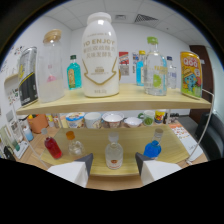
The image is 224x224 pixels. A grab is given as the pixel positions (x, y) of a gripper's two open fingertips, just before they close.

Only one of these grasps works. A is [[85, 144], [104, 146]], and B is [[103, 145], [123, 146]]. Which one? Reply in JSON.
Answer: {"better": "B", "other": "misses"}

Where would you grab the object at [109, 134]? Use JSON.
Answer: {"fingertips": [[104, 146], [123, 145]]}

